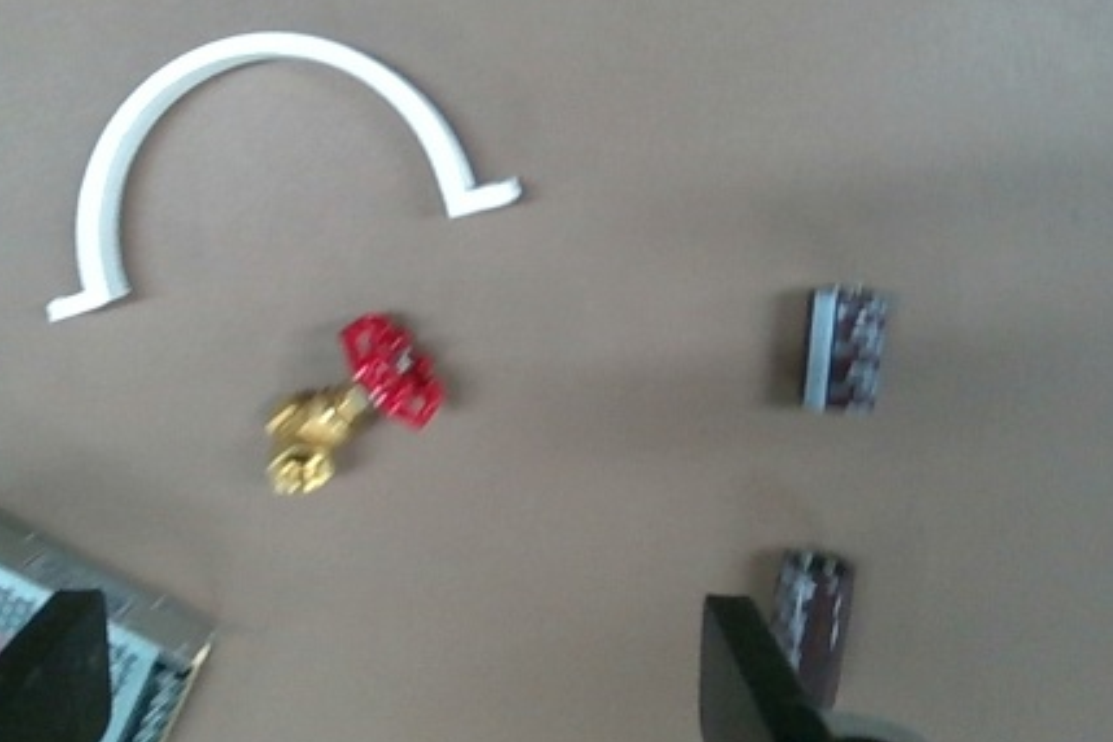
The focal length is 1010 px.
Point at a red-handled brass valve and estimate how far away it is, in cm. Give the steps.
Pixel: (398, 387)
Endpoints: (276, 440), (421, 354)
Apparent size = √((421 - 276)² + (440 - 354)²) = 169 px
True size ≈ 6.9 cm
Distance = focal length × true size / apparent size = 1010 × 6.9 / 169 = 41.2 cm
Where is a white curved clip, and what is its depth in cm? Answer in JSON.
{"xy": [105, 278], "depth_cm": 42.1}
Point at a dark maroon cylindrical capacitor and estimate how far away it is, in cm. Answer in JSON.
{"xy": [813, 582], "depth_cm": 40.7}
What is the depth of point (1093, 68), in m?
0.402
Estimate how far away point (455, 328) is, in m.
0.431
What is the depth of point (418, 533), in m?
0.443
